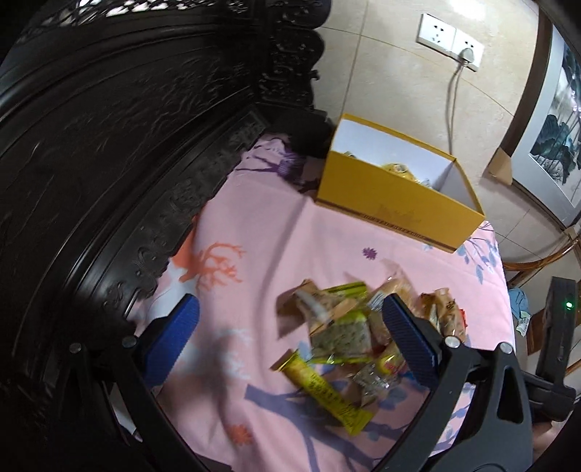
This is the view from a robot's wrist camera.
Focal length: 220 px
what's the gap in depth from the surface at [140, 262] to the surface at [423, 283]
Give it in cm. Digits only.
12.4
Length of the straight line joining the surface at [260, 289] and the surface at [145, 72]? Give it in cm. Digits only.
31.0
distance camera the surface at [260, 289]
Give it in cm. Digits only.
30.0
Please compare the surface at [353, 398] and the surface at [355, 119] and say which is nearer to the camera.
surface at [353, 398]
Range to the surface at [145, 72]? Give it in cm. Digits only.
15.4
